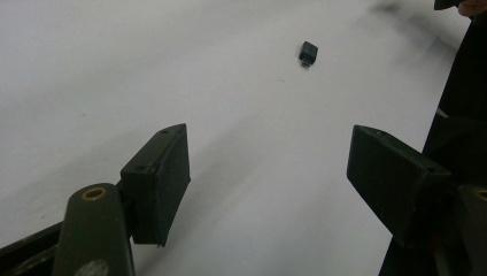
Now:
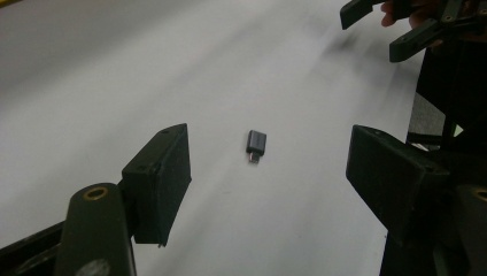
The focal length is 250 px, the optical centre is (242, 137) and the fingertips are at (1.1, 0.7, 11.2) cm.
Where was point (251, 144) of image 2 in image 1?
[305, 50]
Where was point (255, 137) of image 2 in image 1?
[309, 47]
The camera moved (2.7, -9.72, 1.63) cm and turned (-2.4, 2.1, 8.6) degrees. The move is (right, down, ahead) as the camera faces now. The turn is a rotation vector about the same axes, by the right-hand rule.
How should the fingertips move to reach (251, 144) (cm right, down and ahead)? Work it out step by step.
Same point in image 1: (305, 50)
Lens distortion: small
Without the rotation = (305, 50) rotated by (2.4, -2.1, -8.6) degrees = (282, 31)
Parallax in y = 31 - 144 = -113 px
Pixels from centre = 31 - 137 = -106 px
Depth = (focal length * move down - pixels from centre * move ahead) / parallax = (250 * (-9.72) - (-106) * 1.63) / (-113) = (-2430 - (-172.78)) / (-113) = -2257.22 / (-113) = 20.0 cm
Right of the camera = (x - centre x) * depth / focal length = (251 - 242) * 20.0 / 250 = 0.7 cm
Down from the camera = (y - centre y) * depth / focal length = (144 - 137) * 20.0 / 250 = 0.6 cm
Offset = (right, down, depth) - fingertips = (0.7, 0.6, 20.0) - (1.1, 0.7, 11.2) = (-0.4, -0.1, 8.8) cm
Would closing now pinch that exact spot? no
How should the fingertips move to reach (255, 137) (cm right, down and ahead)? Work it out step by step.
Same point in image 1: (309, 47)
Lens distortion: small
Without the rotation = (309, 47) rotated by (2.4, -2.1, -8.6) degrees = (285, 27)
Parallax in y = 27 - 137 = -110 px
Pixels from centre = 27 - 137 = -110 px
Depth = (focal length * move down - pixels from centre * move ahead) / parallax = (250 * (-9.72) - (-110) * 1.63) / (-110) = (-2430 - (-179.3)) / (-110) = -2250.7 / (-110) = 20.5 cm
Right of the camera = (x - centre x) * depth / focal length = (255 - 242) * 20.5 / 250 = 1.1 cm
Down from the camera = (y - centre y) * depth / focal length = (137 - 137) * 20.5 / 250 = 0.0 cm
Offset = (right, down, depth) - fingertips = (1.1, 0.0, 20.5) - (1.1, 0.7, 11.2) = (0.0, -0.7, 9.3) cm
Would closing now pinch that exact spot? no
